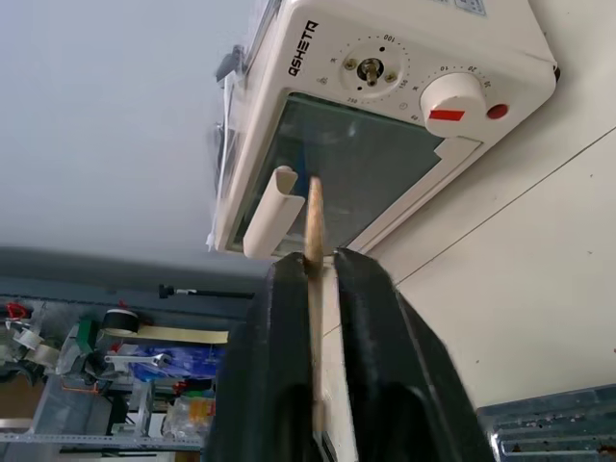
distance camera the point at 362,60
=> 21.8 cm
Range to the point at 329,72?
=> 22.5 cm
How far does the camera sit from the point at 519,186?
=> 28.9 cm
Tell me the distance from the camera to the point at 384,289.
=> 7.4 cm
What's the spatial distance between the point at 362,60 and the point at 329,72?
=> 2.0 cm
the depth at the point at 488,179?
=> 32.3 cm
